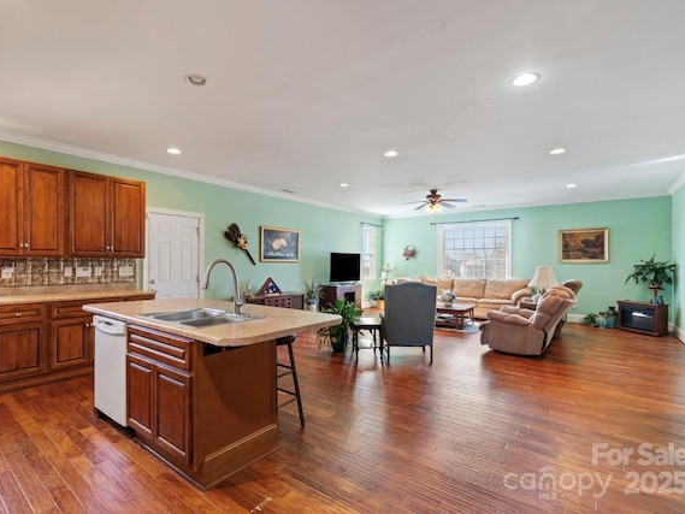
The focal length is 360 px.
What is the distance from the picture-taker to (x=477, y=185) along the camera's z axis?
6115 mm

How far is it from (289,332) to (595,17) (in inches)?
92.2

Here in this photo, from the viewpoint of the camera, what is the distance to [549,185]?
6.12 m

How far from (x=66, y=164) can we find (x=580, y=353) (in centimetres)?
696

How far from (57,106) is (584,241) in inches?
342

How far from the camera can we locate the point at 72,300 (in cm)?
358

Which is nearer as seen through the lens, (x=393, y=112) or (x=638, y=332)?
(x=393, y=112)

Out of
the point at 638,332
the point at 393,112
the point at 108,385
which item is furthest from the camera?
the point at 638,332

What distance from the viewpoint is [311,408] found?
306 cm

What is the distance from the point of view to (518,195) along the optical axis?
7.04 m

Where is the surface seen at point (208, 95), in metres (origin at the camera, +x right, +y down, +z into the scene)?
(-1.06, -1.27, 2.79)

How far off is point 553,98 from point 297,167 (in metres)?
3.07

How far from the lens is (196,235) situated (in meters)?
5.31

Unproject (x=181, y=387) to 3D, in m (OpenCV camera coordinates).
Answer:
(-0.92, 0.74, 2.01)

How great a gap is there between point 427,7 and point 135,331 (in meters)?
2.60

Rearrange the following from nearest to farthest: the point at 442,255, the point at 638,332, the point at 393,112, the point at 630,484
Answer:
the point at 630,484 < the point at 393,112 < the point at 638,332 < the point at 442,255

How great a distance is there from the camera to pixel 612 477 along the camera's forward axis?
219 centimetres

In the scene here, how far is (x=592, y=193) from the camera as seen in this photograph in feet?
22.3

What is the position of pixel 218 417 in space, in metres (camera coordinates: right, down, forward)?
(-0.73, 0.94, 2.07)

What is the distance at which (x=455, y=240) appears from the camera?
9100mm

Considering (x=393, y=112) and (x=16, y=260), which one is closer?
(x=393, y=112)

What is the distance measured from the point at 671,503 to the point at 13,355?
199 inches
